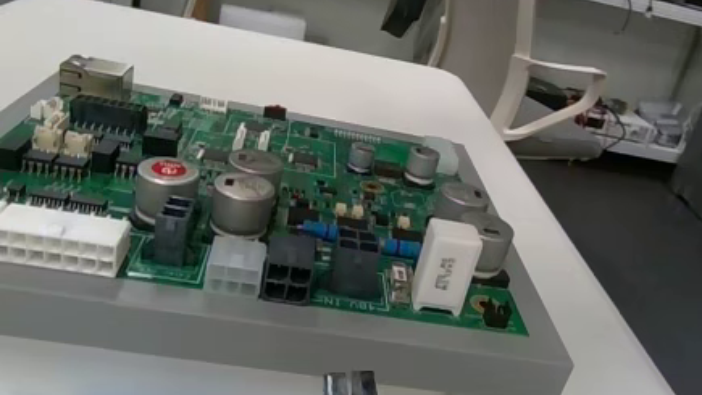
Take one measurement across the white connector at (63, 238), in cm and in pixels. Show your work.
Physical size ≈ 1.5 cm
Endpoints: (59, 268), (67, 212)
Apparent size = √((67 - 59)² + (268 - 212)²) = 57 px
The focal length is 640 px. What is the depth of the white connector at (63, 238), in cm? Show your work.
Distance from the camera = focal length · physical size / apparent size = 640 · 1.5 / 57 = 16.8 cm
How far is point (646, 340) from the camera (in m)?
2.015
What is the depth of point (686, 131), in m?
3.513
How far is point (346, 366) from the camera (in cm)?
16.8
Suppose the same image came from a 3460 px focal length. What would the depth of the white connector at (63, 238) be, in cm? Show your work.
Distance from the camera = focal length · physical size / apparent size = 3460 · 1.5 / 57 = 91.1 cm
